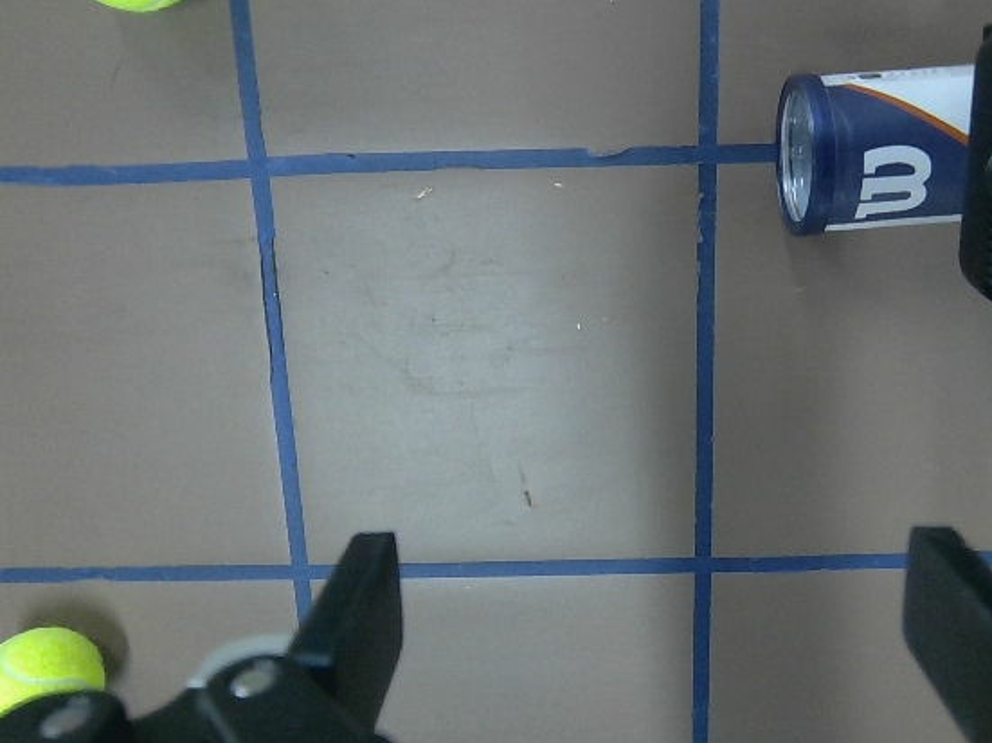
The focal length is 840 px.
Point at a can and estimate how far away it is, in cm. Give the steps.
Location: (874, 144)
Endpoints: (872, 72), (881, 224)
Size in the image = √((881 - 872)² + (224 - 72)²) = 152 px
Real size ≈ 7.0 cm
Depth = focal length · real size / size in the image = 840 · 7.0 / 152 = 38.7 cm
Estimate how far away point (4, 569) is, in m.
0.502
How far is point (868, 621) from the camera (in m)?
0.506
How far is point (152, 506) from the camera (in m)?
0.493
